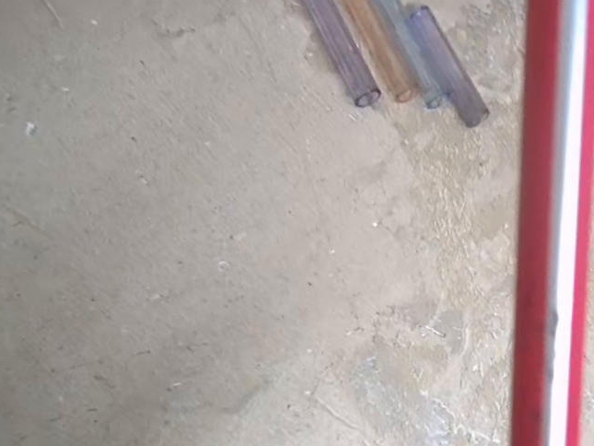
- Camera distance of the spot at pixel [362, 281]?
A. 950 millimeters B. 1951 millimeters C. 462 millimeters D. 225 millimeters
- D
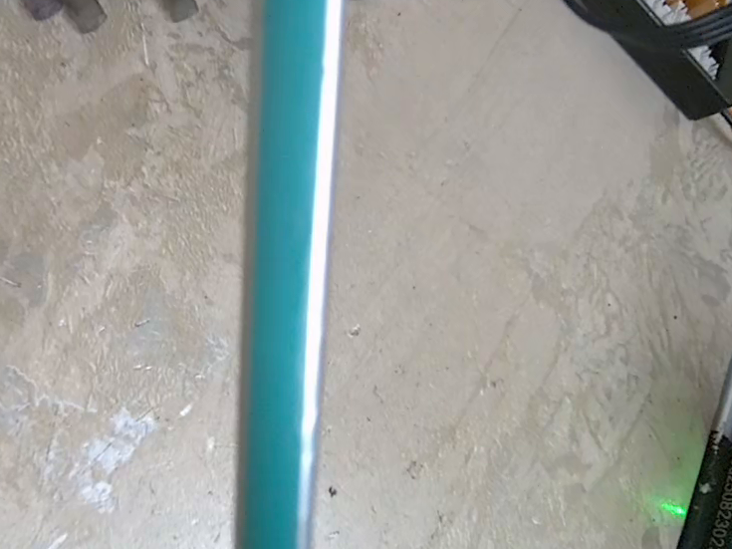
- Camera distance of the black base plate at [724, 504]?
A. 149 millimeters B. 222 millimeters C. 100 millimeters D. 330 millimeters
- D
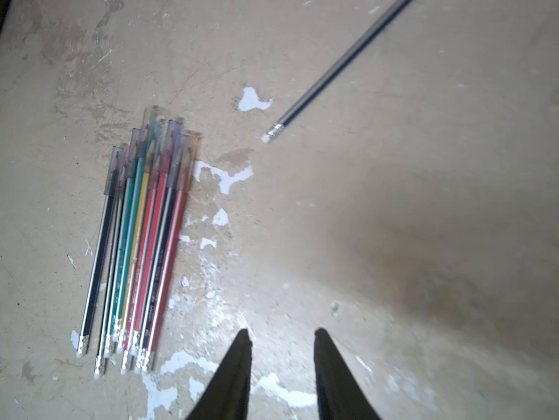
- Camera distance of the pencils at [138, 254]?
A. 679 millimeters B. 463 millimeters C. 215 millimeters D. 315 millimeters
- C
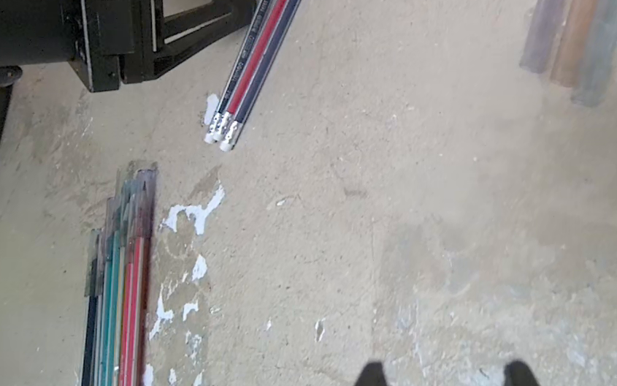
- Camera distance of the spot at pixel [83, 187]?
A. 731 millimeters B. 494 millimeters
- B
